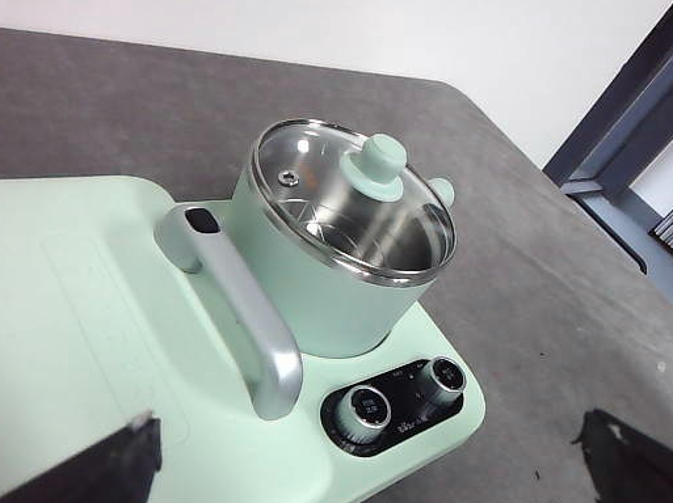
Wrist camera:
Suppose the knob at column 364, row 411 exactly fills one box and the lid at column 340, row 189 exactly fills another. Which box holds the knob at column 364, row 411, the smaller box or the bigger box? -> the smaller box
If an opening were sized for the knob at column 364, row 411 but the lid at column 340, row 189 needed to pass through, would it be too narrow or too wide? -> too narrow
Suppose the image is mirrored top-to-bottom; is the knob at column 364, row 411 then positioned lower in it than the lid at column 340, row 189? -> no
